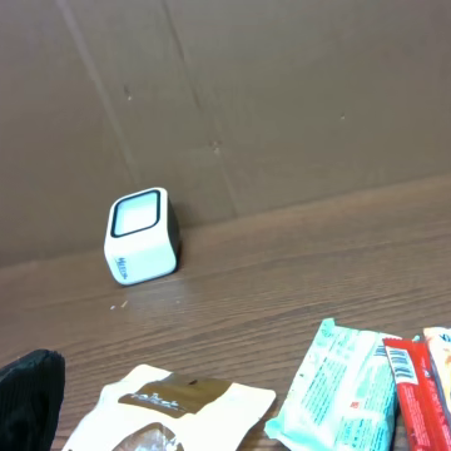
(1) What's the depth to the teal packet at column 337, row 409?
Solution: approximately 10.5 inches
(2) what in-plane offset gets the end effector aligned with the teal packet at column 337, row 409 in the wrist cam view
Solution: right by 2.0 inches, then down by 5.9 inches
